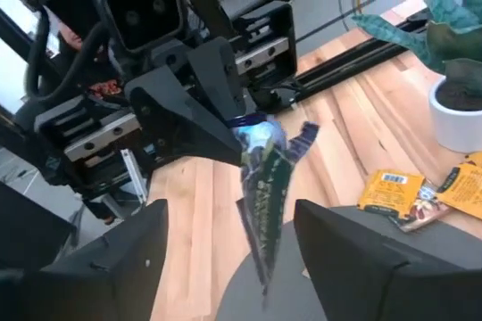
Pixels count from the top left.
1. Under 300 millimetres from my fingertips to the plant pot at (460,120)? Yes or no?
No.
